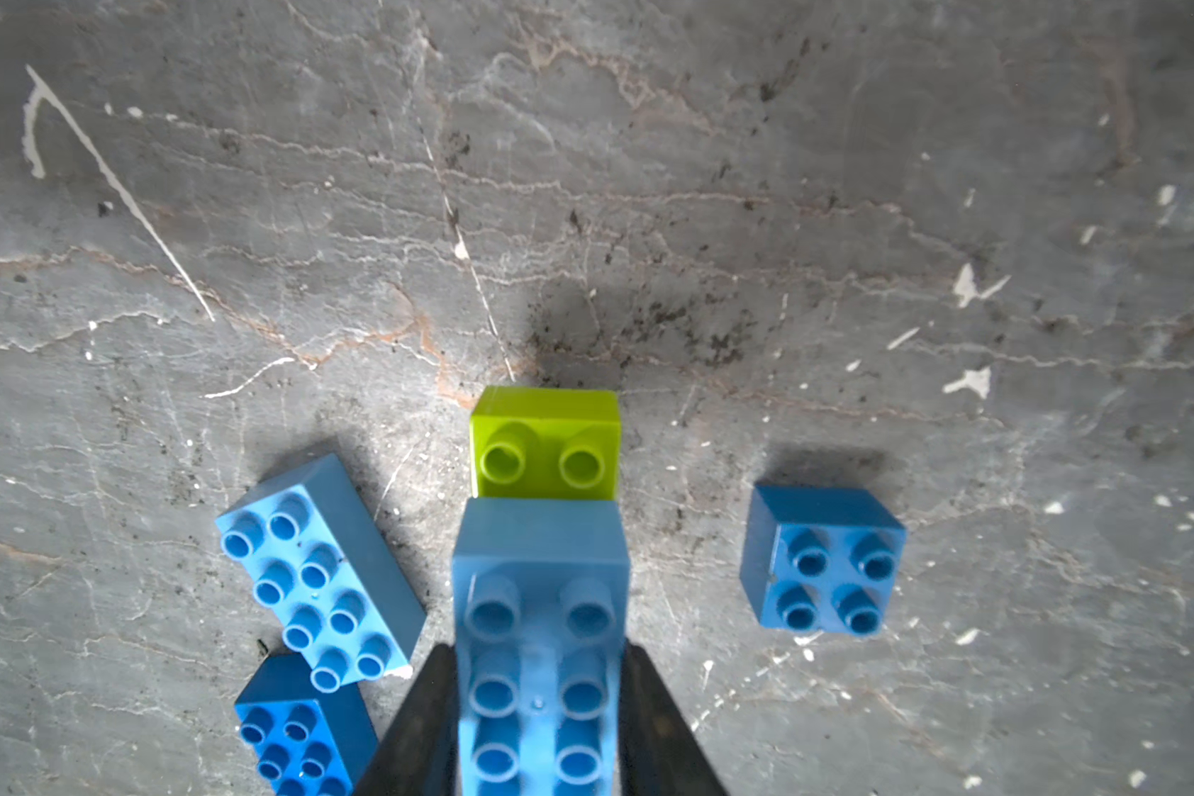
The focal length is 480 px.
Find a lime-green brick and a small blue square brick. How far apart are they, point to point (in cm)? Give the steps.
Lime-green brick: pixel (545, 436), depth ≈ 9.8 cm
Small blue square brick: pixel (824, 539), depth ≈ 12.3 cm
Offset across the image ≈ 7.7 cm
Depth offset = 12.3 - 9.8 = 2.5 cm
Total distance = sqrt(offset across the image^2 + depth offset^2) = sqrt(7.7^2 + 2.5^2) = 8.1 cm
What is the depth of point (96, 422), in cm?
15.2
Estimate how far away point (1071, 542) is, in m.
0.138
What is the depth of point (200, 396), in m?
0.146
